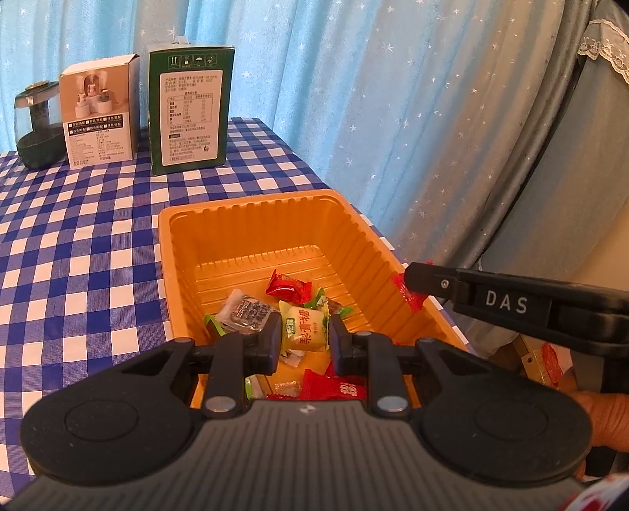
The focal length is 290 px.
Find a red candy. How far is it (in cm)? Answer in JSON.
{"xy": [287, 287], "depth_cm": 29.8}
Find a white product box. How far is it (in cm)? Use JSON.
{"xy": [100, 118], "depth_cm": 37.8}
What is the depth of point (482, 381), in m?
0.06
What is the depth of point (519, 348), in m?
1.05
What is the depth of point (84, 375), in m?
0.19
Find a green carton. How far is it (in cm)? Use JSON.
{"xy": [189, 114], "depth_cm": 38.9}
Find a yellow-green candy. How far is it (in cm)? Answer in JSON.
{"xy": [305, 326], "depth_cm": 14.6}
